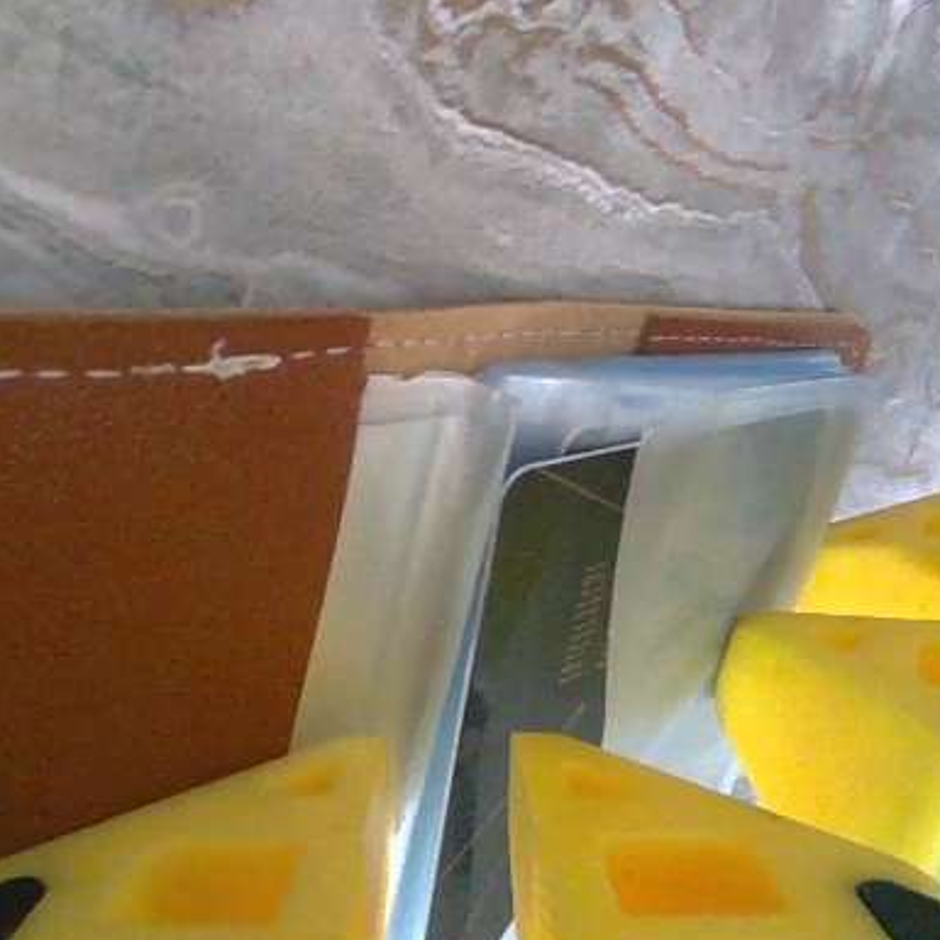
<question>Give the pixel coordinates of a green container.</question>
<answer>I can't find the green container in this picture.</answer>
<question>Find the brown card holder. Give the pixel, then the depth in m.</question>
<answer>x=13, y=574, 0.059 m</answer>
